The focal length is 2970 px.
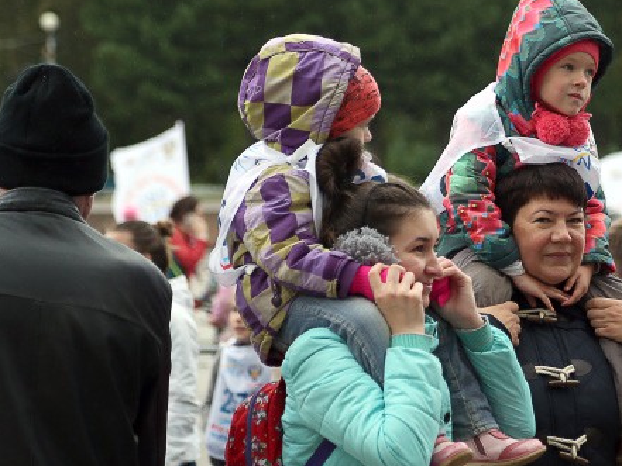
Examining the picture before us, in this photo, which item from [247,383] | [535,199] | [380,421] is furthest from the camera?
[247,383]

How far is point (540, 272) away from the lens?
27.5 feet

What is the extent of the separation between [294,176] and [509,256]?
1.27 m

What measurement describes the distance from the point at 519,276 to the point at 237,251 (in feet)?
3.98

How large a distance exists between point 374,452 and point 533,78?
7.51 ft

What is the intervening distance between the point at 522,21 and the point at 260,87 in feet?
4.31

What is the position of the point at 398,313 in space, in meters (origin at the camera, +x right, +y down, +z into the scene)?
(0.20, 0.19, 6.93)

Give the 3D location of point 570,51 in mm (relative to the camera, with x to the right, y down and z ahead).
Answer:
(750, -526, 8587)

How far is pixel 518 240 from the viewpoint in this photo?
27.7 ft

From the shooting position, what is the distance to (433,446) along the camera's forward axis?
22.2ft

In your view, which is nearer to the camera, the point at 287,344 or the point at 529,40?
the point at 287,344

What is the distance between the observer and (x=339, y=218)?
733 cm

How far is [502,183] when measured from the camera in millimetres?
8554

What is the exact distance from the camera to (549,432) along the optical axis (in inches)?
321

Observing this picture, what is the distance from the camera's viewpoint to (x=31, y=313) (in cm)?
661

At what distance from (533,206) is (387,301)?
1504 millimetres

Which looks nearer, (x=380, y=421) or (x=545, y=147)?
(x=380, y=421)

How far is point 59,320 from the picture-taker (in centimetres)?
662

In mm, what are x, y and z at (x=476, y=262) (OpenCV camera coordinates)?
(471, 84, 8474)

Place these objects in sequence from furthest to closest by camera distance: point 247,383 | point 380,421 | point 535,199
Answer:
point 247,383 → point 535,199 → point 380,421

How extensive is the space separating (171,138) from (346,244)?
25521 mm

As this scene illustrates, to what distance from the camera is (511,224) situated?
851 cm

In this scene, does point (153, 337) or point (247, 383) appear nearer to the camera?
point (153, 337)
